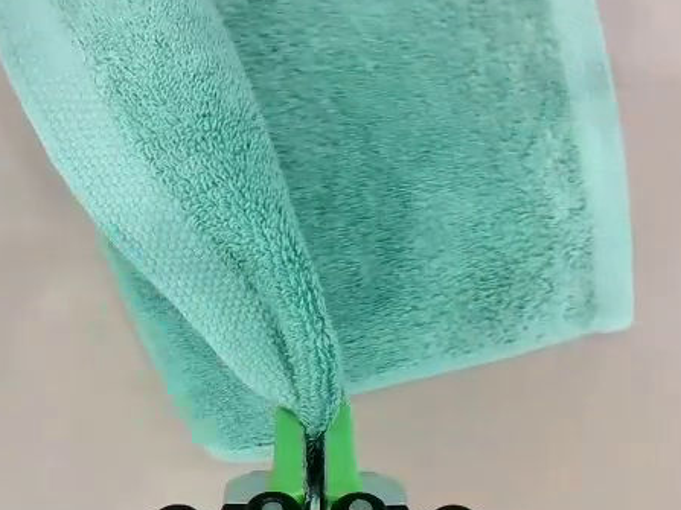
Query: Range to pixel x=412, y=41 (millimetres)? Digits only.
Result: 175
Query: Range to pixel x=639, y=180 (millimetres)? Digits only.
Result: 189
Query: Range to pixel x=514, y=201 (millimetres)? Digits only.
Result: 192
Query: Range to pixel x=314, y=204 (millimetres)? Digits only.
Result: 195
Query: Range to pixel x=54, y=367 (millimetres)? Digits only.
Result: 225
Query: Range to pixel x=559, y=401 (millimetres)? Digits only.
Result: 222
